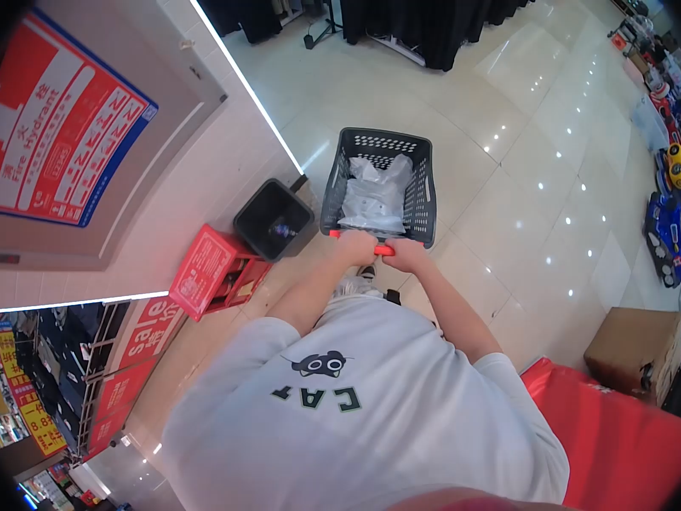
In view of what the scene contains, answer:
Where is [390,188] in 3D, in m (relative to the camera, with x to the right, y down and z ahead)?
(0.249, -0.333, 1.257)

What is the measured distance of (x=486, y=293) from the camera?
1.453 meters

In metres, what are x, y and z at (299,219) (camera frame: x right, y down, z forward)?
(-0.224, -0.193, 1.402)

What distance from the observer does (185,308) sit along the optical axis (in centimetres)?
94.8

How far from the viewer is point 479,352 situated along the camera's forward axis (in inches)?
14.04

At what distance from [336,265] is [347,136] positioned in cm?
68.8

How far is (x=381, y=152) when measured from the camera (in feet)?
3.749

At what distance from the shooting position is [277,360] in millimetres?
243

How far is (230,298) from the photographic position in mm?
1206

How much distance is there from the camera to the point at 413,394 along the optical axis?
0.211 meters

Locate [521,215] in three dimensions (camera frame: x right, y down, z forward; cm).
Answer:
(117.9, -25.8, 139.4)

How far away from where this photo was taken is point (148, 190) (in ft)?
1.785

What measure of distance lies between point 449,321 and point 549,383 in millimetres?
1410

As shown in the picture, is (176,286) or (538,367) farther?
(538,367)

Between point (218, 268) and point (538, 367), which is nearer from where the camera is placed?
point (218, 268)

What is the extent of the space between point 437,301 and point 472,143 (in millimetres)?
1468

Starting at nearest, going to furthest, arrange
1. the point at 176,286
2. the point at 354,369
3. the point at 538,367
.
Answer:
1. the point at 354,369
2. the point at 176,286
3. the point at 538,367

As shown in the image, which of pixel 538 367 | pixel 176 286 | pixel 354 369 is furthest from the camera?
pixel 538 367

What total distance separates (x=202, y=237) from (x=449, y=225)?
1.389m

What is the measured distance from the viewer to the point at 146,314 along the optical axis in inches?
37.01

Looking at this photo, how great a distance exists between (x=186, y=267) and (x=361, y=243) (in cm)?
78.5

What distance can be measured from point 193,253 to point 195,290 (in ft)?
0.489
